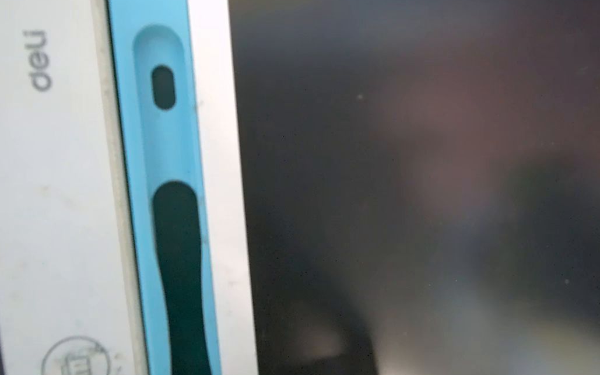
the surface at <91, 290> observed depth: 8.9 cm
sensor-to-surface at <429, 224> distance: 10.5 cm
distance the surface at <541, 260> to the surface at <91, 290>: 11.9 cm
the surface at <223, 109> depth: 8.9 cm
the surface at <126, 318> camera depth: 9.2 cm
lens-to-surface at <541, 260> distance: 11.4 cm
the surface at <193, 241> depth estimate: 9.3 cm
